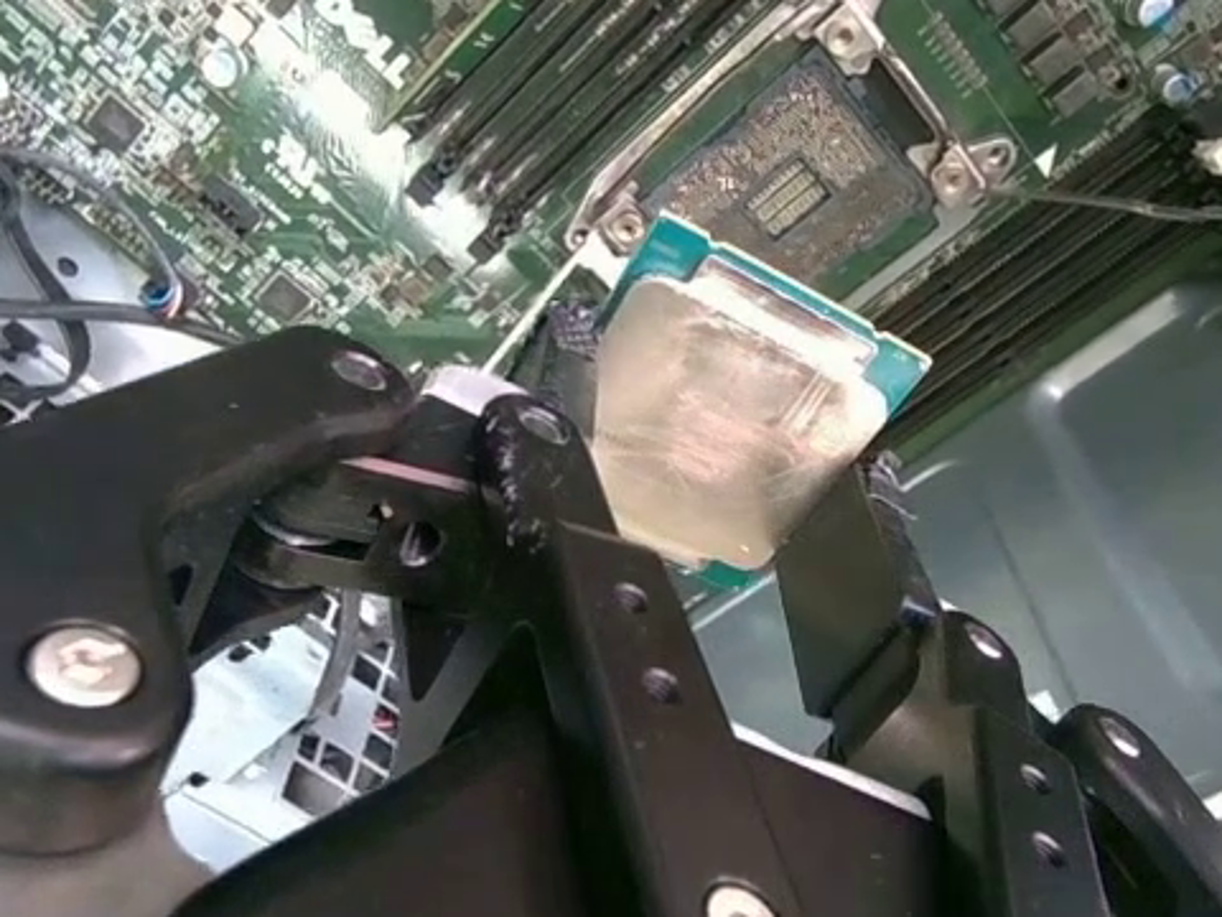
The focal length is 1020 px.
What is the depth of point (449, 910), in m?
0.061
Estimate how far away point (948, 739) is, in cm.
10.1
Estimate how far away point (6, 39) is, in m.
0.244
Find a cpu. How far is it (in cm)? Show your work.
Position in the image: (721, 416)
Edge pixels: (597, 343), (834, 477)
Span in pixels = sqrt((834 - 597)^2 + (477 - 343)^2) = 272 px
True span: about 4.1 cm
Depth = focal length * true span / span in pixels = 1020 * 4.1 / 272 = 15.4 cm
